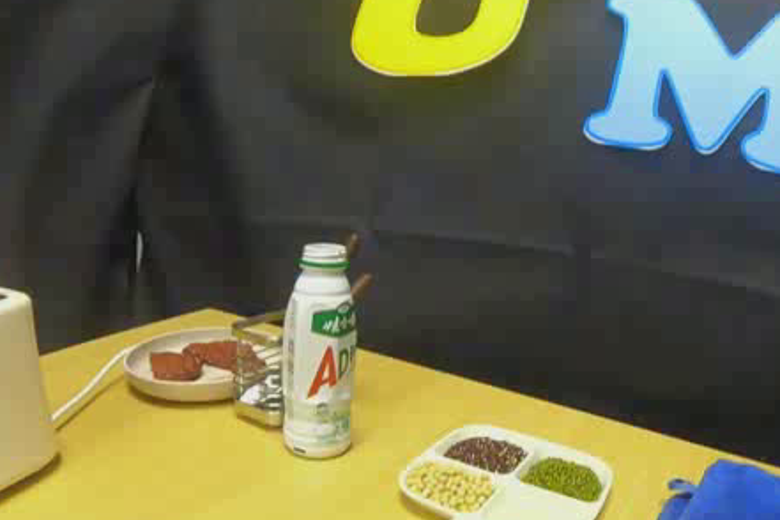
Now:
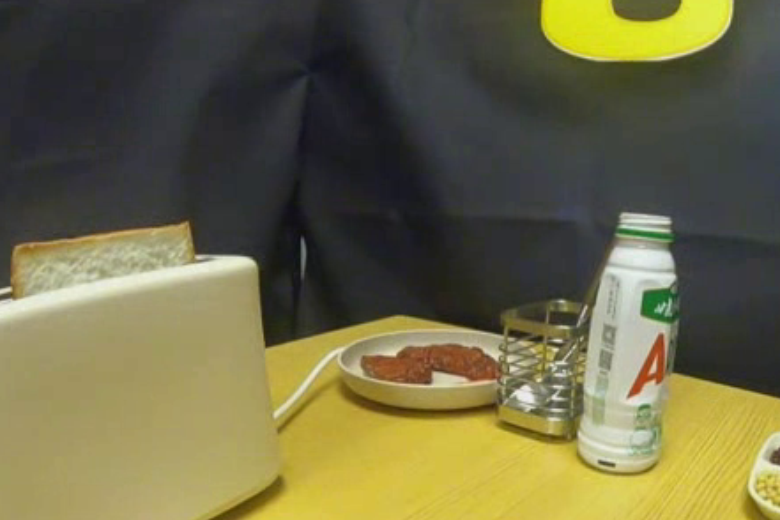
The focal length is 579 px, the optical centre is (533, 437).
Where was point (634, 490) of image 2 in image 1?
[317, 473]
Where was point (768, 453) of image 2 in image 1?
[444, 445]
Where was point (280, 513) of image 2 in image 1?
[53, 484]
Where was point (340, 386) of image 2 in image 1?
[126, 380]
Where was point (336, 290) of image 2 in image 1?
[161, 284]
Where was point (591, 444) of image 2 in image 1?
[289, 434]
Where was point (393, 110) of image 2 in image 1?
[220, 117]
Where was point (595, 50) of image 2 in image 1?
[389, 65]
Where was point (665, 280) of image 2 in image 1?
[335, 302]
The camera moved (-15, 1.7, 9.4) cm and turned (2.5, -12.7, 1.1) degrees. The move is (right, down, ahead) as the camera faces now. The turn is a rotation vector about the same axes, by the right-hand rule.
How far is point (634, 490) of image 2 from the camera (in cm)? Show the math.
Same point in image 1: (317, 473)
Lens distortion: too large to triangulate
Estimated depth ≈ 39.6 cm
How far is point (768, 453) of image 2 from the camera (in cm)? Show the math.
Same point in image 1: (444, 445)
Lens distortion: too large to triangulate
Estimated depth ≈ 42.6 cm
